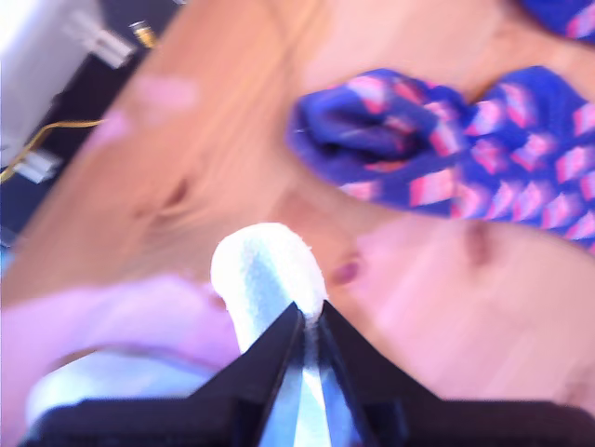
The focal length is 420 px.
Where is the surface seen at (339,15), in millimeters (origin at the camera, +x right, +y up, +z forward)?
(18, 104, 210)

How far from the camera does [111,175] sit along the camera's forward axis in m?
0.194

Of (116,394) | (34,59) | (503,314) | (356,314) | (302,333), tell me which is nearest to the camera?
(302,333)

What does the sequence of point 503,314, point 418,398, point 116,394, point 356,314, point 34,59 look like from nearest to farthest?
point 418,398, point 34,59, point 116,394, point 356,314, point 503,314

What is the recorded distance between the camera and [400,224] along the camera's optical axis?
0.773ft

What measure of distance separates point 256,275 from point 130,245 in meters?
0.095

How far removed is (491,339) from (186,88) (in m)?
0.228

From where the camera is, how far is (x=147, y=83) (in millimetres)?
191

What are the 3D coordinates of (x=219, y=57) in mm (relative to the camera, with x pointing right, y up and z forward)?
(-39, 79, 198)

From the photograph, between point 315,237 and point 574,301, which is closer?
point 315,237

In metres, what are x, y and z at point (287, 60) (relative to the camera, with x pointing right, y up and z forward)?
(-0.008, 0.080, 0.206)

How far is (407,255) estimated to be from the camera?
0.240m

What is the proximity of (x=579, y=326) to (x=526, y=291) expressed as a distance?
53 mm

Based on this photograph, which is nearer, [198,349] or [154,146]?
[154,146]

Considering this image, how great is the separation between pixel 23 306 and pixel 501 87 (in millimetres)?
259

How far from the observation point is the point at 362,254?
0.762ft

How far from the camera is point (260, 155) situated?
0.210m

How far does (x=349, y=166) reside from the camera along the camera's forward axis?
7.45 inches

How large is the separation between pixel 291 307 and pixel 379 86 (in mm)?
116

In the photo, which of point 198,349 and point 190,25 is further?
point 198,349

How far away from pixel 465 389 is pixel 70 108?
267 millimetres

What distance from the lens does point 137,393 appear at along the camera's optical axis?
20.4cm

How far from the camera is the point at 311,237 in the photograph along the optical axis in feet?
0.733
